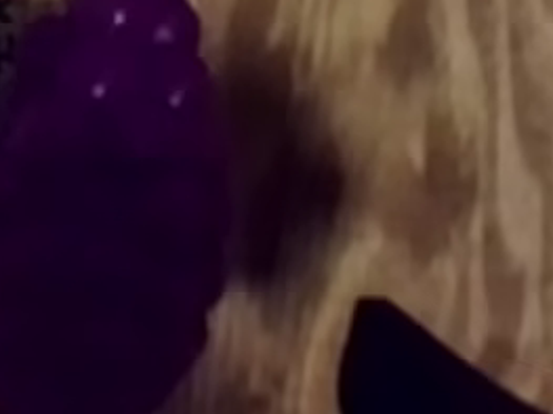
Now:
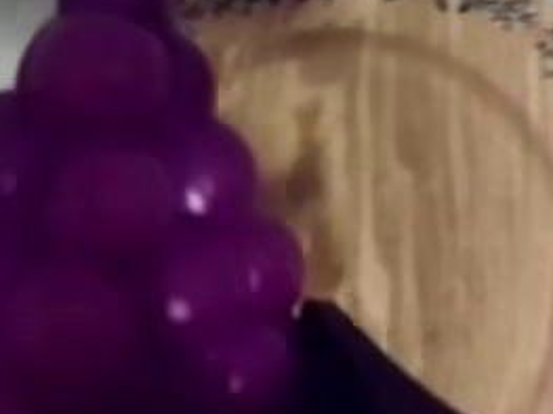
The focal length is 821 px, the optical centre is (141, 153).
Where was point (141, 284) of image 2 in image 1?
moved
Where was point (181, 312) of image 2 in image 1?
moved
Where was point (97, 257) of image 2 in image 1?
moved
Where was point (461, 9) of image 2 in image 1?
out of view
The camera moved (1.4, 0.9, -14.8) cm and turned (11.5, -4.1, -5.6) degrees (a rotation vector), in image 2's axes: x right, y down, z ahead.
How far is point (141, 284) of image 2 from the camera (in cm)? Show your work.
Same point in image 1: it moved, so can't triangulate
Depth by eye ≈ 10.1 cm
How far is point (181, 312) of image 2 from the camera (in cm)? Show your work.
Same point in image 1: it moved, so can't triangulate
Depth by eye ≈ 10.0 cm
